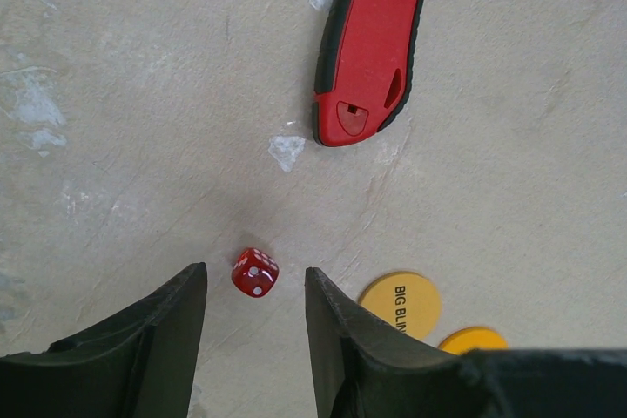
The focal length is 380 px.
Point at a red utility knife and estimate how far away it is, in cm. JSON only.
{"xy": [367, 43], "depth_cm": 14.8}
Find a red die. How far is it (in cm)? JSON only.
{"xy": [254, 274], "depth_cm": 17.6}
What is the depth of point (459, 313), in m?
0.217
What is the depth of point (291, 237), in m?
0.191
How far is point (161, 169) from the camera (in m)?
0.175
